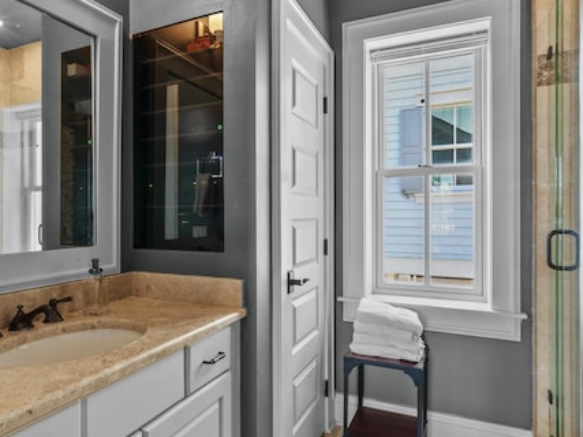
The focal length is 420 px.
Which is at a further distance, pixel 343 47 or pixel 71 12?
pixel 343 47

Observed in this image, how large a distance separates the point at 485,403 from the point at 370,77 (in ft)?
6.38

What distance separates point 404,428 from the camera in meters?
2.34

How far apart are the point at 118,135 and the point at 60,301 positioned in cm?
74

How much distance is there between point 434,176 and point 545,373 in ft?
3.69

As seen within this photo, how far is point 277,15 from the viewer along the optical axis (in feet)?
5.78

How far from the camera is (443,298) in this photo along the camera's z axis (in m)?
2.52

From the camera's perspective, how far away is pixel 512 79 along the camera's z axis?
226 centimetres

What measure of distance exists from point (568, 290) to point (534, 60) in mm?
1159

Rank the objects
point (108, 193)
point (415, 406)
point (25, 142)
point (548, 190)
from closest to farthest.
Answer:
point (25, 142) < point (108, 193) < point (548, 190) < point (415, 406)

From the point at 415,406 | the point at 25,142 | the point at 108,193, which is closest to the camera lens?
the point at 25,142

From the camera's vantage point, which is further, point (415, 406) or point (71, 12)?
point (415, 406)

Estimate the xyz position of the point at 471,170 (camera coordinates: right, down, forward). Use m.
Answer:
(1.00, -0.28, 2.46)

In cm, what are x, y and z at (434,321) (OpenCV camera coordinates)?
(78, 57, 242)

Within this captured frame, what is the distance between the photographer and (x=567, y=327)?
5.94 feet

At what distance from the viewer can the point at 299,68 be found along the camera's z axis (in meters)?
2.08

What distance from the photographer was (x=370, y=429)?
231 cm

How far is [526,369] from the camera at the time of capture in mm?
2303

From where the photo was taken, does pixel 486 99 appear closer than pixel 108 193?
No

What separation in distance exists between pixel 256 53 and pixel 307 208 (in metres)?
0.84

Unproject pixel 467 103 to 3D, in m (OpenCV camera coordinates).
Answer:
(0.99, -0.66, 2.48)

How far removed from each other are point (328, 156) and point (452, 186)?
0.73 metres

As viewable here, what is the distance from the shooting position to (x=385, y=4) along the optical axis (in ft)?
8.16
